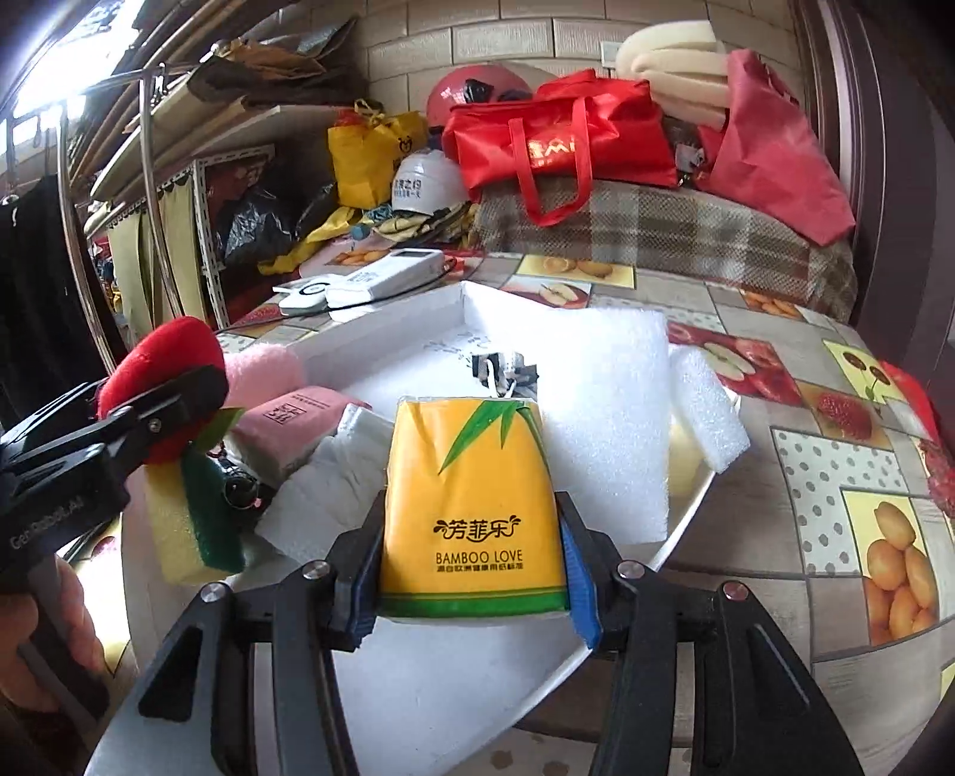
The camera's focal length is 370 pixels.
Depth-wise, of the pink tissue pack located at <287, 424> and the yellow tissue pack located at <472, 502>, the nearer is the yellow tissue pack.
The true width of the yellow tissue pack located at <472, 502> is 48 mm.
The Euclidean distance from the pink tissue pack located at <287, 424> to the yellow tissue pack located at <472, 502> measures 110 mm.
